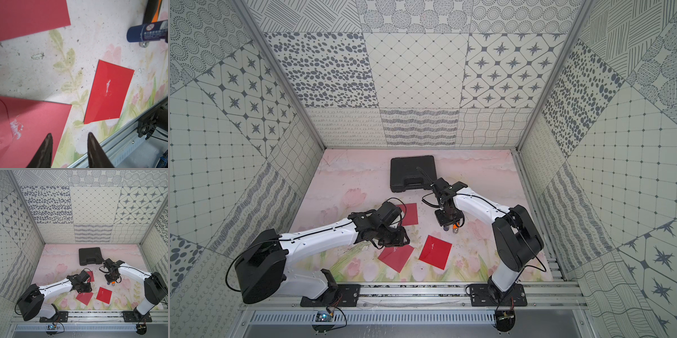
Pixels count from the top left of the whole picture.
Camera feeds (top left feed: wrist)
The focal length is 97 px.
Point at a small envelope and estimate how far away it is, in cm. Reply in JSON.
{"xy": [108, 92], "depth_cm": 19.1}
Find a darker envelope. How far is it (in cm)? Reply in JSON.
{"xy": [17, 126], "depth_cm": 12.3}
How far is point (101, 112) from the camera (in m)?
0.196
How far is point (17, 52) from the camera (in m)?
0.103
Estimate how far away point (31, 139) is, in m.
0.137
